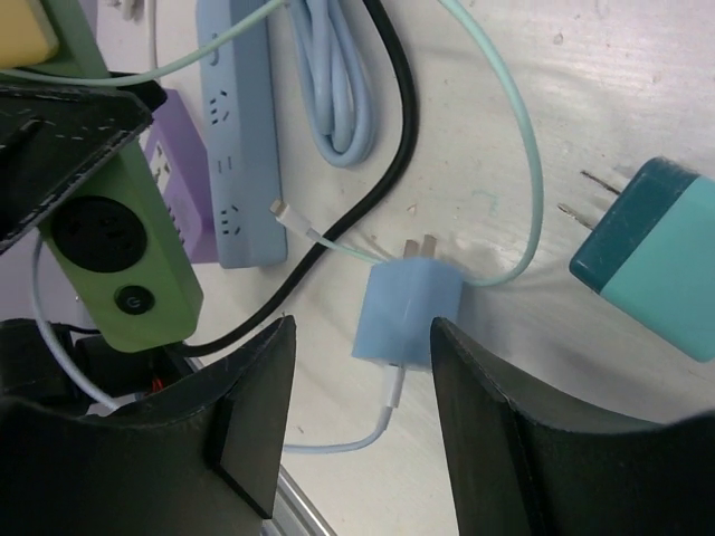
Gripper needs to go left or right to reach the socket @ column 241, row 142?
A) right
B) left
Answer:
B
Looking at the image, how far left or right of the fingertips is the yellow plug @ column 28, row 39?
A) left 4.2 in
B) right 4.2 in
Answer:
A
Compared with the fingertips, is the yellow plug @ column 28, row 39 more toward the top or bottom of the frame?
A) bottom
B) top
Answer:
B
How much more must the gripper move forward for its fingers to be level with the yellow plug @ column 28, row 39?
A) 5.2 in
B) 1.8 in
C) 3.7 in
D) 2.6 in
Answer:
D
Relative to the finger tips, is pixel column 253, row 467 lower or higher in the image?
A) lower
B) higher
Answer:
A
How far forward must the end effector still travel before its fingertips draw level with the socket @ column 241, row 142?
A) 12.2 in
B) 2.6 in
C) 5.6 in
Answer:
C
